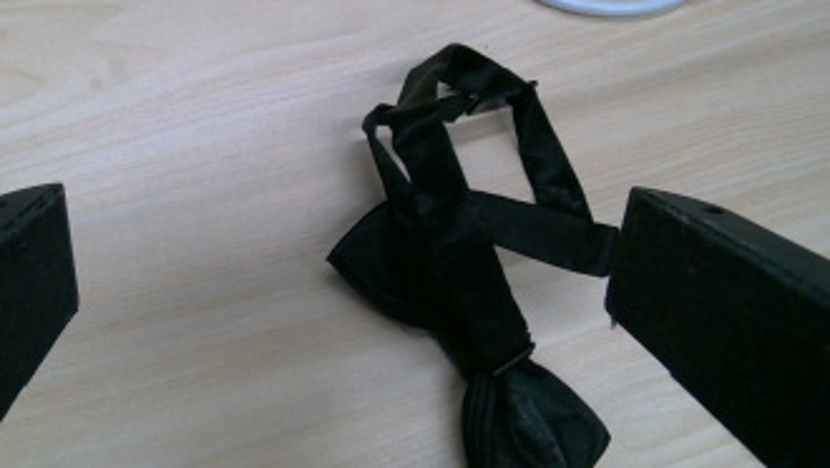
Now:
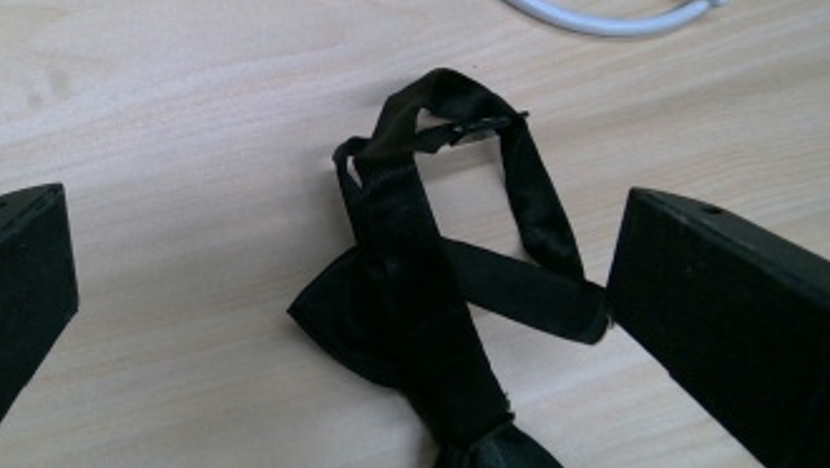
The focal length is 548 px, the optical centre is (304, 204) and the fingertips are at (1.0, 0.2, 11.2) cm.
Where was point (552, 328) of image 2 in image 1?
[565, 263]
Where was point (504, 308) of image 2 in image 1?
[523, 247]
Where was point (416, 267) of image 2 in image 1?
[442, 210]
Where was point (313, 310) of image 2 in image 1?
[350, 257]
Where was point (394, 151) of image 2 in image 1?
[419, 108]
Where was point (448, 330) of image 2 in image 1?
[474, 266]
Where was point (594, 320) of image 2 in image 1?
[603, 254]
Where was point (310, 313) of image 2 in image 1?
[348, 259]
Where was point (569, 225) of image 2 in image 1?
[579, 183]
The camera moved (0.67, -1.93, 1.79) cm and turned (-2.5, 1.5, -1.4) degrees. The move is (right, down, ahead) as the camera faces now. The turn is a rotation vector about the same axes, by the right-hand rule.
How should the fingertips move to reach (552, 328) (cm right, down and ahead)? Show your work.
Match in image 1: (565, 263)
Lens distortion: small
Without the rotation = (565, 263) rotated by (2.5, -1.5, 1.4) degrees = (545, 244)
Parallax in y = 244 - 328 = -84 px
Pixels from centre = 244 - 204 = 40 px
Depth = (focal length × move down - pixels from centre × move ahead) / parallax = (548 × (-1.93) - 40 × 1.79) / (-84) = (-1057.64 - 71.6) / (-84) = -1129.24 / (-84) = 13.4 cm
Right of the camera = (x - centre x) × depth / focal length = (552 - 304) × 13.4 / 548 = 6.1 cm
Down from the camera = (y - centre y) × depth / focal length = (328 - 204) × 13.4 / 548 = 3.0 cm
From the fingertips = (right, down, depth) - fingertips = (6.1, 3.0, 13.4) - (1.0, 0.2, 11.2) = (5.1, 2.8, 2.2) cm
If I closed now, would that point be between the fingertips? no
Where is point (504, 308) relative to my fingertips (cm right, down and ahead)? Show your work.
Match in image 1: (523, 247)
Lens distortion: small
Without the rotation = (523, 247) rotated by (2.5, -1.5, 1.4) degrees = (505, 228)
Parallax in y = 228 - 308 = -80 px
Pixels from centre = 228 - 204 = 24 px
Depth = (focal length × move down - pixels from centre × move ahead) / parallax = (548 × (-1.93) - 24 × 1.79) / (-80) = (-1057.64 - 42.96) / (-80) = -1100.6 / (-80) = 13.8 cm
Right of the camera = (x - centre x) × depth / focal length = (504 - 304) × 13.8 / 548 = 5.0 cm
Down from the camera = (y - centre y) × depth / focal length = (308 - 204) × 13.8 / 548 = 2.6 cm
From the fingertips = (right, down, depth) - fingertips = (5.0, 2.6, 13.8) - (1.0, 0.2, 11.2) = (4.0, 2.4, 2.6) cm
If I closed now, would that point be between the fingertips? no
